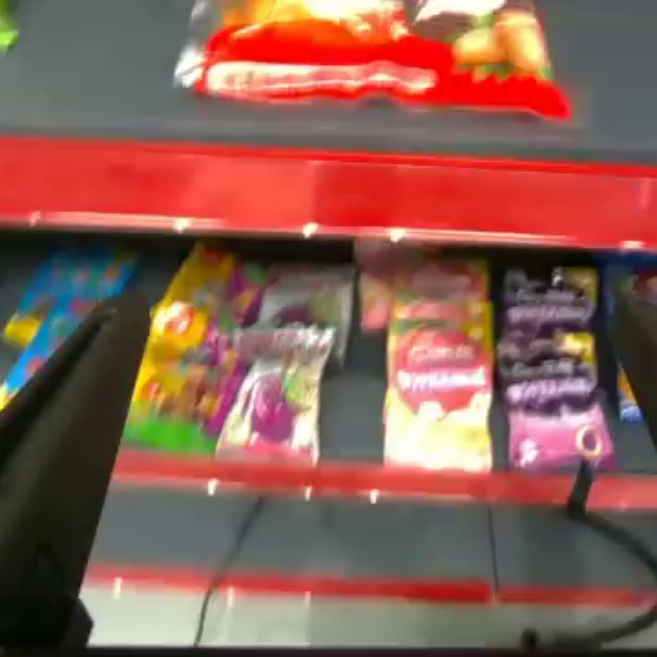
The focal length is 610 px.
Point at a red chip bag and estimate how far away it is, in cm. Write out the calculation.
Position in the image: (451, 53)
Edges: (203, 40), (548, 60)
Size in the image = √((548 - 203)² + (60 - 40)²) = 346 px
Real size ≈ 15.9 cm
Depth = focal length · real size / size in the image = 610 · 15.9 / 346 = 28.0 cm
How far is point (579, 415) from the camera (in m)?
0.635
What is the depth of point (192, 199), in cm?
28.3
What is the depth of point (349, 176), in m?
0.275
